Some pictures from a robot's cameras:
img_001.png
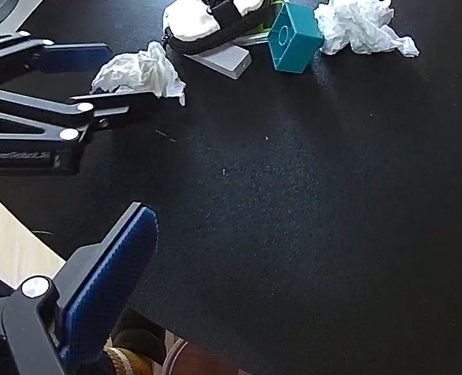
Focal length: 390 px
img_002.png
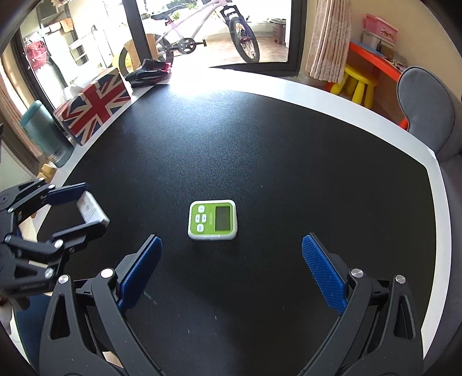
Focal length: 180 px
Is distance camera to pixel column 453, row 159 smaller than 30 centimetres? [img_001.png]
Yes

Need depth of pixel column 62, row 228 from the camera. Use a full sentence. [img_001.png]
Pixel column 62, row 228 sits 24.3 centimetres from the camera.

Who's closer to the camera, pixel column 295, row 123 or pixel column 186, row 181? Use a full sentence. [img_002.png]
Out of pixel column 295, row 123 and pixel column 186, row 181, closest to the camera is pixel column 186, row 181.

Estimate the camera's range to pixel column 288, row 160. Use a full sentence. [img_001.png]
Pixel column 288, row 160 appears at a camera distance of 21.4 centimetres.

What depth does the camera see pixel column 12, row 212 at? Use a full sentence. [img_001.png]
In camera coordinates, pixel column 12, row 212 has a depth of 26.5 centimetres.

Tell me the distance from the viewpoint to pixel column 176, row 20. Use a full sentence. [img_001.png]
The distance from the camera to pixel column 176, row 20 is 25.5 centimetres.

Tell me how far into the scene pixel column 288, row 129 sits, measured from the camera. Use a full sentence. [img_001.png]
Pixel column 288, row 129 appears at a camera distance of 22.2 centimetres.

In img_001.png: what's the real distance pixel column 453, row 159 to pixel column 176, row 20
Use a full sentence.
The distance from pixel column 453, row 159 to pixel column 176, row 20 is 20.3 centimetres.

